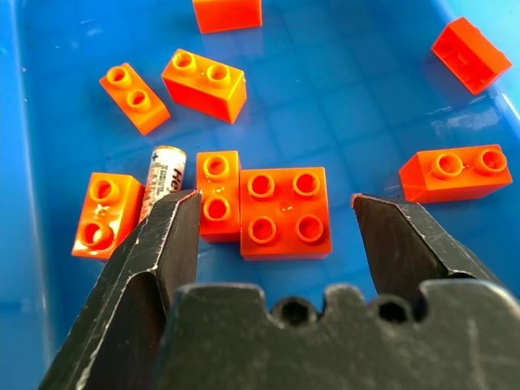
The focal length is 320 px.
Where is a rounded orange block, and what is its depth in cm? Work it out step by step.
Position in the image: (109, 217)
Edges: (99, 259), (119, 175)
Apparent span = √((119 - 99)² + (259 - 175)²) = 86 px
Actual span ≈ 3.0 cm
Depth = focal length × actual span / apparent span = 320 × 3.0 / 86 = 11.2 cm
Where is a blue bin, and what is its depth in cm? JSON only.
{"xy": [351, 93], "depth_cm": 14.5}
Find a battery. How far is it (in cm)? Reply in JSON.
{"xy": [168, 158], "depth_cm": 12.4}
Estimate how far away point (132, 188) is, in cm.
11.8
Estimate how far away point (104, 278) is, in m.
0.062
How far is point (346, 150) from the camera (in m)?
0.136
